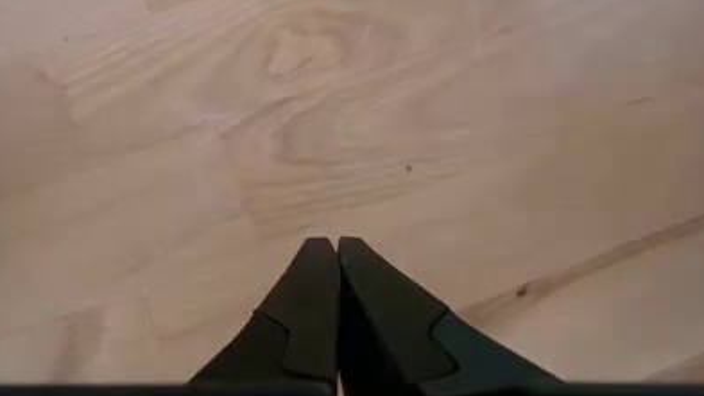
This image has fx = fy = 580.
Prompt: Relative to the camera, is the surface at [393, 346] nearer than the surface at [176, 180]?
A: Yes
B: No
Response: A

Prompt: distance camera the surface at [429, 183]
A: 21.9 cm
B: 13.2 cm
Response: A

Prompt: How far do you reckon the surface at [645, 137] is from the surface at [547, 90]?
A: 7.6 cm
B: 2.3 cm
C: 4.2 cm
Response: C

